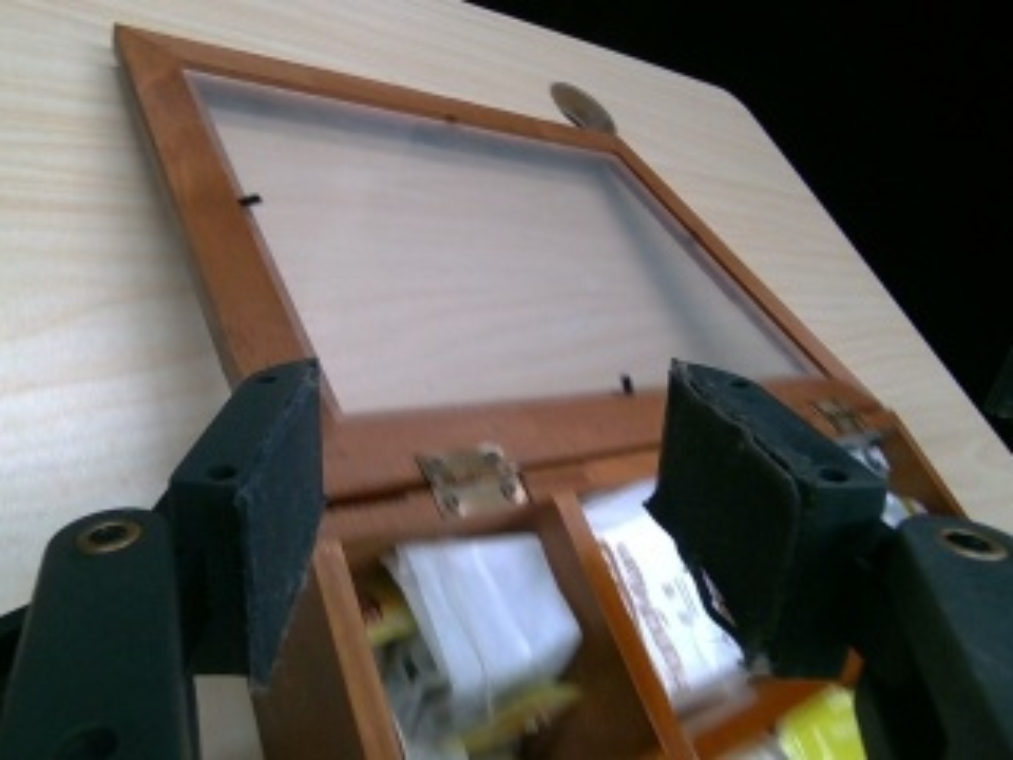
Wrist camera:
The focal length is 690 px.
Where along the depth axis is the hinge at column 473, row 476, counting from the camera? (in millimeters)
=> The hinge at column 473, row 476 sits 154 millimeters from the camera.
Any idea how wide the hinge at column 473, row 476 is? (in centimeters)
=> Edge to edge, the hinge at column 473, row 476 spans 1.4 centimeters.
